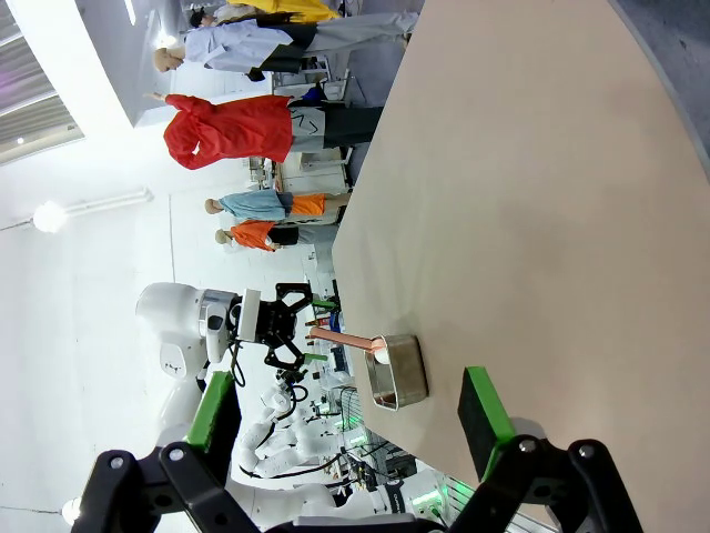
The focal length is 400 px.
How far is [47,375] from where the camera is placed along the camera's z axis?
13.295ft

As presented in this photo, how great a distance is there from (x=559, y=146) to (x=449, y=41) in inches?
8.00

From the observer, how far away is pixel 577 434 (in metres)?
0.278

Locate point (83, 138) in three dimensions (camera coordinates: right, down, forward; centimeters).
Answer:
(-321.5, -158.6, 379.3)

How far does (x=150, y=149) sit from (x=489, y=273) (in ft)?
16.296

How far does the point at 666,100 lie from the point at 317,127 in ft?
7.857

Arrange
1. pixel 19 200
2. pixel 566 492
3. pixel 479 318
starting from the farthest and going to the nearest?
1. pixel 19 200
2. pixel 479 318
3. pixel 566 492

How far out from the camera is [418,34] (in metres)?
0.446

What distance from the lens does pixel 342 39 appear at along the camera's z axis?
2.110 m

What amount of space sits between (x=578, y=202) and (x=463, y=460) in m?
0.402

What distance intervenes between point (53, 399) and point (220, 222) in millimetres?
3457

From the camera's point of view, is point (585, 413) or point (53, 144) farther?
point (53, 144)

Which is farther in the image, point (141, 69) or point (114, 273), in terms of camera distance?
point (114, 273)

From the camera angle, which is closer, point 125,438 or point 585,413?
point 585,413

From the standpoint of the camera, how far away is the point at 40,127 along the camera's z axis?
3845 millimetres

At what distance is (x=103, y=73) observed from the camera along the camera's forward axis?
9.635 feet

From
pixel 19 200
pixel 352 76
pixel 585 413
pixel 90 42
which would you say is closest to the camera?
pixel 585 413

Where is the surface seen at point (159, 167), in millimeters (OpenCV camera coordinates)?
(-2596, -1391, 4739)

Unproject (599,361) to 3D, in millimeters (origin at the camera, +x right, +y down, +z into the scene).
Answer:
(177, 64, 252)

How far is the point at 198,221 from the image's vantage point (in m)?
5.484

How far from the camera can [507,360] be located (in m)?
0.381

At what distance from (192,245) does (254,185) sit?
4.023 ft

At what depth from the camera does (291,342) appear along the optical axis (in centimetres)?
66.6
